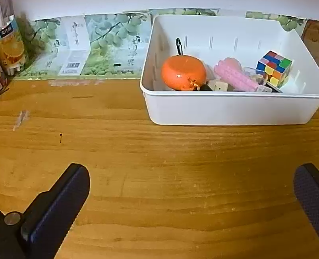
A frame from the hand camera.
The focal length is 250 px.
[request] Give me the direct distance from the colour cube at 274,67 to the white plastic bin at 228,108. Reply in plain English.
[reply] Close to 5.7 inches.
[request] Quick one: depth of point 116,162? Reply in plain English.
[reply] I'd say 14.6 inches.
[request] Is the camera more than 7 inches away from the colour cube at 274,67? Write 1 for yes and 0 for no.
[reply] 1
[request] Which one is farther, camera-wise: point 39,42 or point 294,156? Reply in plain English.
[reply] I'd go with point 39,42.
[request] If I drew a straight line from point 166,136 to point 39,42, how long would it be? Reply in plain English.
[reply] It's about 16.5 inches.
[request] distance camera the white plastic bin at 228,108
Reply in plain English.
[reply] Estimated at 14.0 inches.
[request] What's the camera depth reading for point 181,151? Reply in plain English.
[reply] It's 14.8 inches away.
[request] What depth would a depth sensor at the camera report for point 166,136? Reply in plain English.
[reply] Point 166,136 sits about 15.6 inches away.
